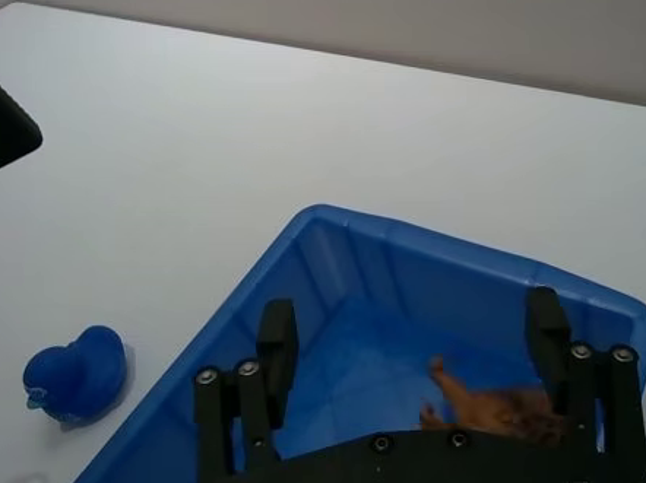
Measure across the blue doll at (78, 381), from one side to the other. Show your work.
Physical size ≈ 4.7 cm
Edge pixels: (61, 345), (97, 419)
Size in pixels = √((97 − 61)² + (419 − 345)²) = 82 px
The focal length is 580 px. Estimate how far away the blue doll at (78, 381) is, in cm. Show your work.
Depth = focal length × physical size ÷ size in pixels = 580 × 4.7 ÷ 82 = 33.2 cm
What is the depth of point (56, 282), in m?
0.406
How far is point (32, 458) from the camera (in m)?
0.310
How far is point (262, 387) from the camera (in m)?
0.144
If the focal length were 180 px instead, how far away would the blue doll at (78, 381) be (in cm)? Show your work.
Depth = focal length × physical size ÷ size in pixels = 180 × 4.7 ÷ 82 = 10.3 cm
